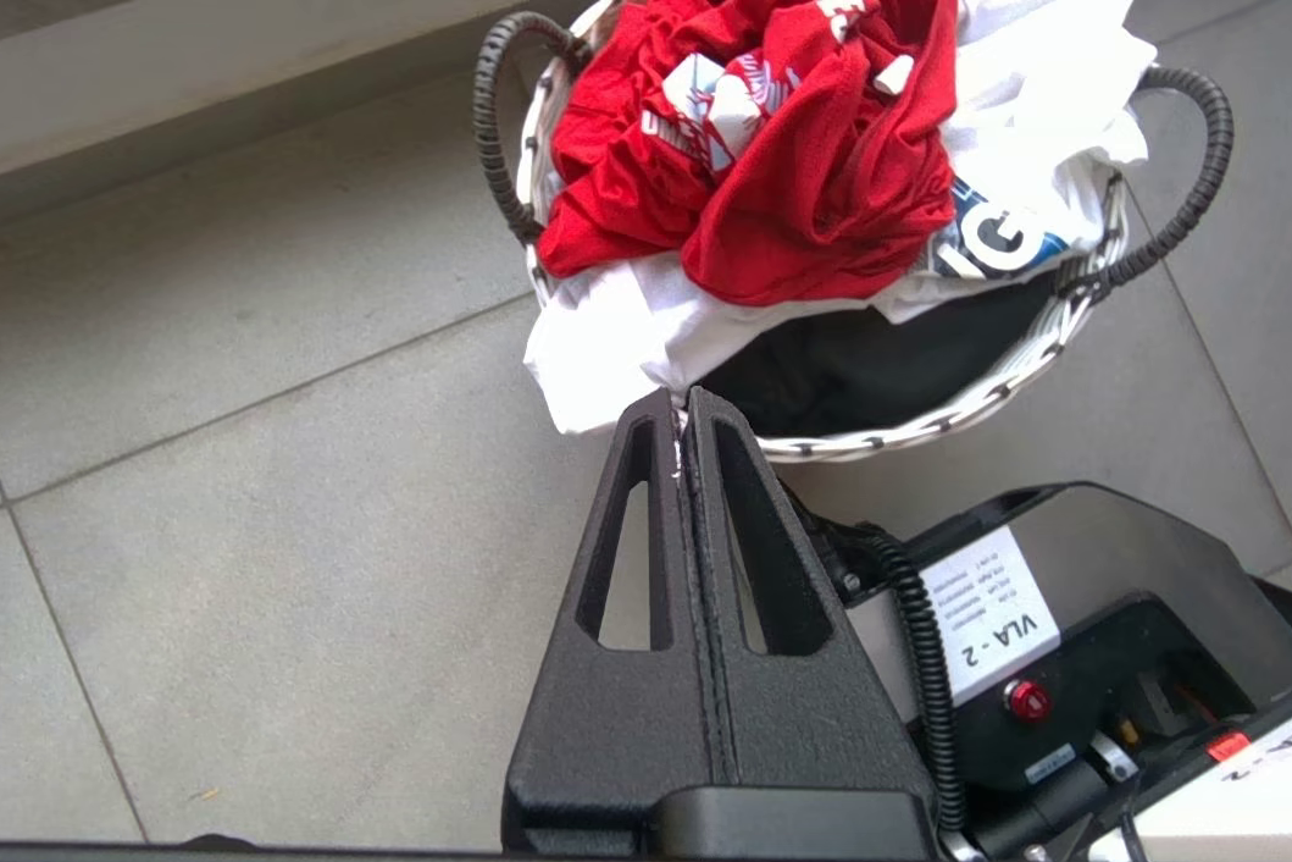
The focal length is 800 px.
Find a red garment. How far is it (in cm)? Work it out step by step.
Position in the image: (799, 224)
Edge pixels: (554, 152), (943, 152)
Size in the image = 943 - 554 = 389 px
Actual size ≈ 21.9 cm
Depth = focal length · actual size / size in the image = 800 · 21.9 / 389 = 45.0 cm
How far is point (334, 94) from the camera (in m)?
0.731
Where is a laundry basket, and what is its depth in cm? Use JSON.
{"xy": [1098, 272], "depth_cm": 48.5}
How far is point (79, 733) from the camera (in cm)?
71.5
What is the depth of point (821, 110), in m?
0.385
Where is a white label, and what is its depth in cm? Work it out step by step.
Position in the image: (990, 606)
Edge pixels: (951, 555), (1010, 673)
Size in the image = √((1010 - 951)² + (673 - 555)²) = 132 px
Actual size ≈ 9.6 cm
Depth = focal length · actual size / size in the image = 800 · 9.6 / 132 = 58.2 cm
